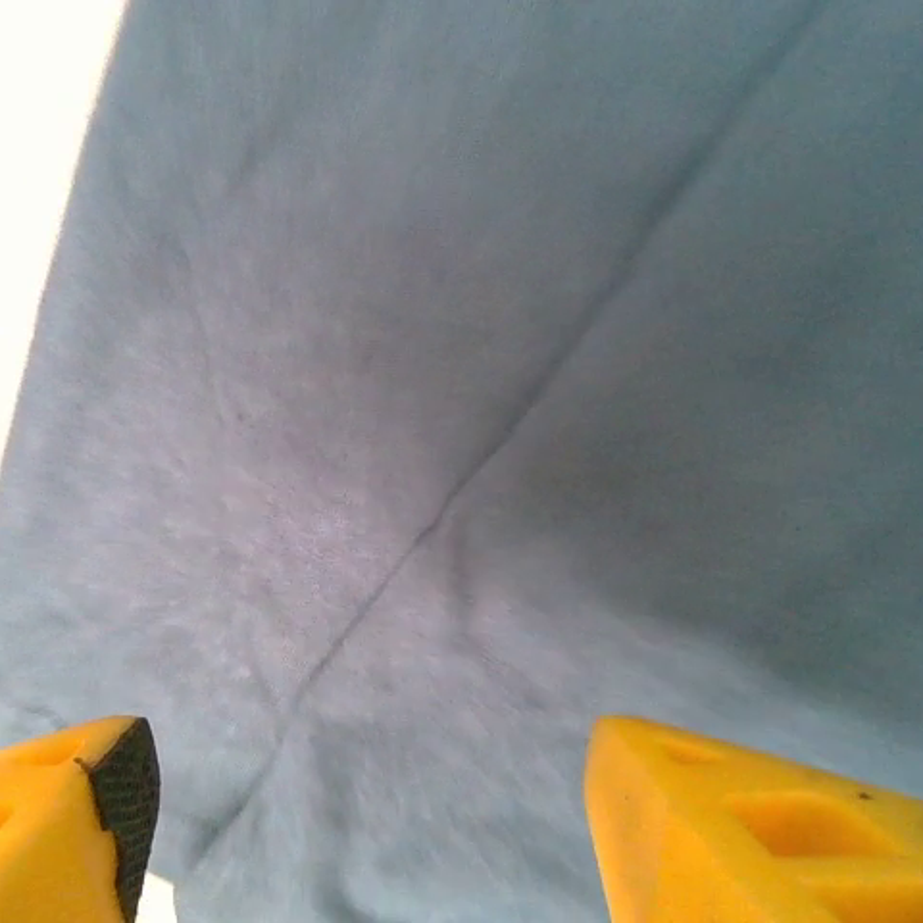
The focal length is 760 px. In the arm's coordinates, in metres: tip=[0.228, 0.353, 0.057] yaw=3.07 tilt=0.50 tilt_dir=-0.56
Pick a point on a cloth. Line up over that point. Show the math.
Cloth: at (504, 375)
Spot straight below the gripper: (477, 623)
Gap right in the image ≈ 0.004 m
Gap up in the image ≈ 0.042 m
Image right, in the arm's axes = (cos(yaw), sin(yaw)) = (cos(3.07), sin(3.07)) = (-0.997, 0.072)
Image up, in the arm's axes = (-sin(yaw), cos(yaw)) = (-0.072, -0.997)
Move = gap right × image right + gap up × image up = 0.004 × (-0.997, 0.072) + 0.042 × (-0.072, -0.997) = (-0.007, -0.042) m
Target = tip + move = (0.228, 0.353) + (-0.007, -0.042) = (0.221, 0.311) m
Length of the move = √((-0.007)² + (-0.042)²) = 0.043 m
Lined up to begin with (within 0.02 m)? 0.043 ≥ 0.02, so no
